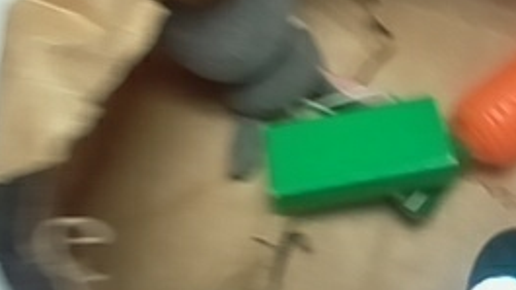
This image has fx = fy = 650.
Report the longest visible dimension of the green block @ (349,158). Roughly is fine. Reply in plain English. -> It comes to about 6 centimeters.
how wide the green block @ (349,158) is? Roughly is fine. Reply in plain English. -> Somewhere near 3 centimeters.
